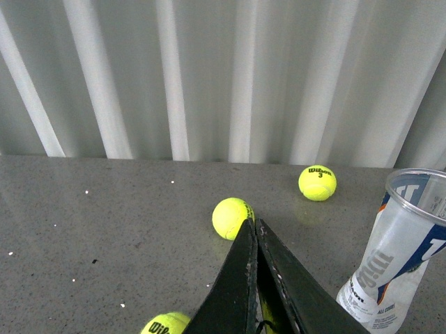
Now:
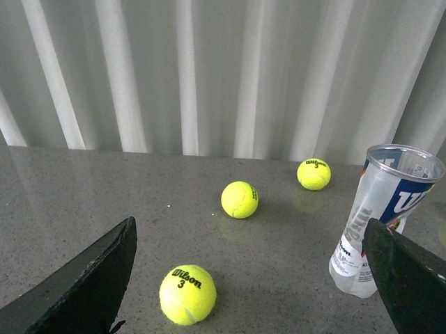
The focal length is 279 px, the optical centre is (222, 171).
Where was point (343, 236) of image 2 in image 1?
[355, 279]
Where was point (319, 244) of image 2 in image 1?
[324, 270]
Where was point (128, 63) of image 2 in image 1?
[104, 62]
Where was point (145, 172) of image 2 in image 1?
[130, 183]
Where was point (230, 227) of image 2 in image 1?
[222, 251]
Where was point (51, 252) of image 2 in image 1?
[16, 291]
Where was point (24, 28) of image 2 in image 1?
out of view
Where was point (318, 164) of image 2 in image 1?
[322, 173]
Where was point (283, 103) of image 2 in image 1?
[283, 102]
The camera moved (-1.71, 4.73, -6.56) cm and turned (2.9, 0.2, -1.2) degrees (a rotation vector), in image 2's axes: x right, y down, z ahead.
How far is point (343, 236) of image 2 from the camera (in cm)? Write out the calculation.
Match in image 1: (355, 279)
Lens distortion: small
Without the rotation = (355, 279) rotated by (-2.9, -0.2, 1.2) degrees = (354, 298)
Parallax in y = 298 - 236 = 62 px
Pixels from centre = 298 - 171 = 127 px
Depth = (focal length · move down - pixels from centre · move ahead) / parallax = (279 · 4.73 - 127 · (-6.56)) / 62 = (1319.67 - (-833.12)) / 62 = 2152.79 / 62 = 34.7 cm
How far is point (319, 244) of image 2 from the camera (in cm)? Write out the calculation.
Match in image 1: (324, 270)
Lens distortion: small
Without the rotation = (324, 270) rotated by (-2.9, -0.2, 1.2) degrees = (323, 288)
Parallax in y = 288 - 244 = 44 px
Pixels from centre = 288 - 171 = 117 px
Depth = (focal length · move down - pixels from centre · move ahead) / parallax = (279 · 4.73 - 117 · (-6.56)) / 44 = (1319.67 - (-767.52)) / 44 = 2087.19 / 44 = 47.4 cm
